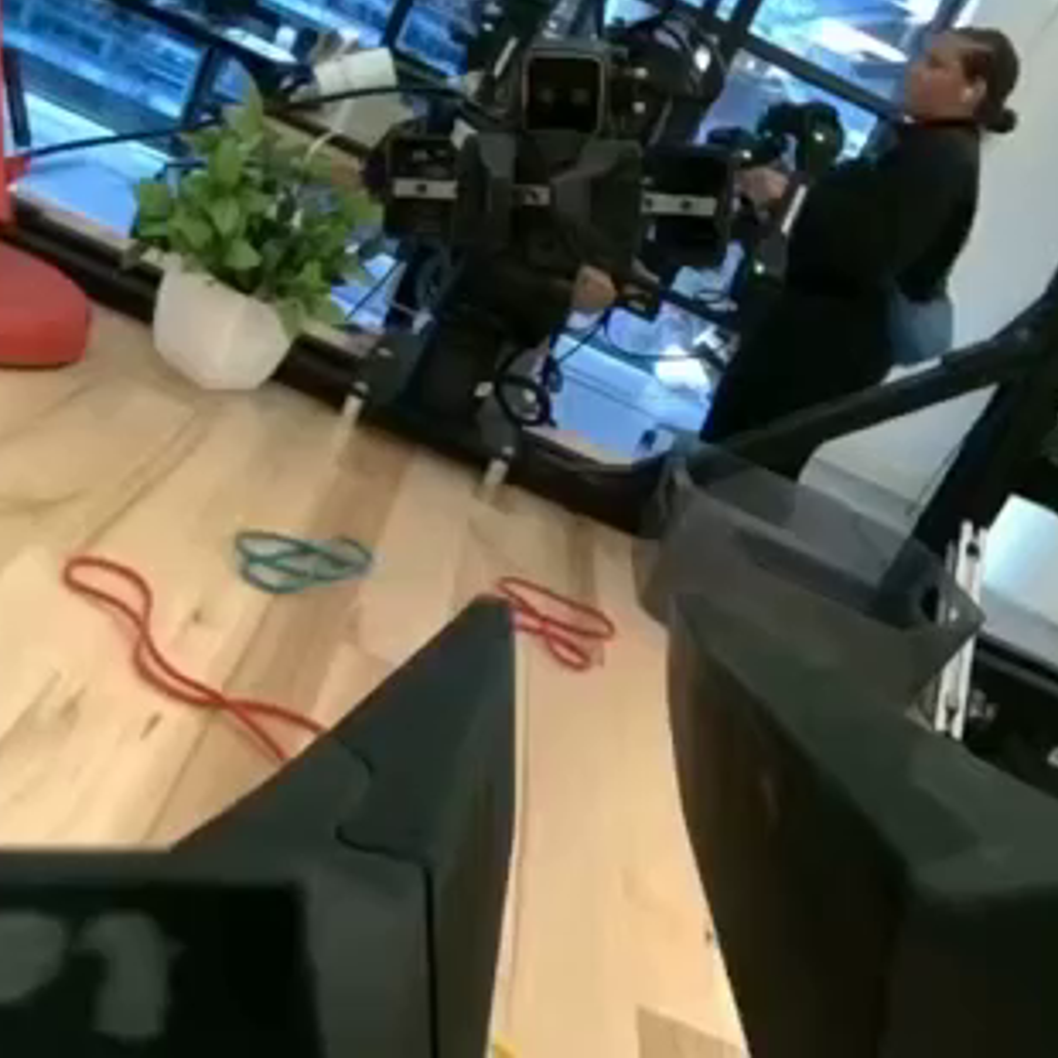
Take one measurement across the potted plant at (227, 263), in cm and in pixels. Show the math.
Actual size ~ 15.1 cm
Endpoints: (153, 334), (327, 170)
Apparent size = sqrt((327 - 153)**2 + (334 - 170)**2) = 239 px
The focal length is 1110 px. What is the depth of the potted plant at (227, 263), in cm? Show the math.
Distance = focal length * actual size / apparent size = 1110 * 15.1 / 239 = 70.1 cm
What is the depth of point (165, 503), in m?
0.532
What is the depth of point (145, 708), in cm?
39.0
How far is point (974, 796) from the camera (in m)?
0.066
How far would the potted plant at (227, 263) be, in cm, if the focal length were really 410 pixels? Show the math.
Distance = focal length * actual size / apparent size = 410 * 15.1 / 239 = 25.9 cm
